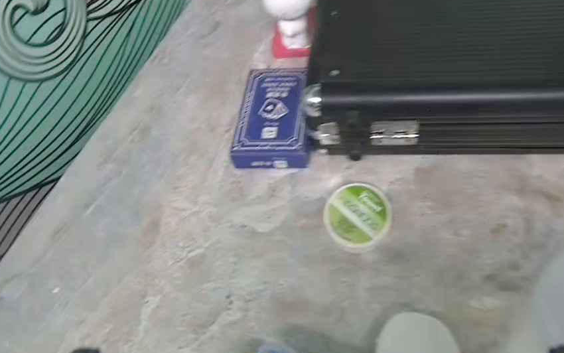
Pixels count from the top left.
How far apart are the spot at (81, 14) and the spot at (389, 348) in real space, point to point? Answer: 38.6 cm
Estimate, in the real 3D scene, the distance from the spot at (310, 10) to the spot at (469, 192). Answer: 21.1 cm
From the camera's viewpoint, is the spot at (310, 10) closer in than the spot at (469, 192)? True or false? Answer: false
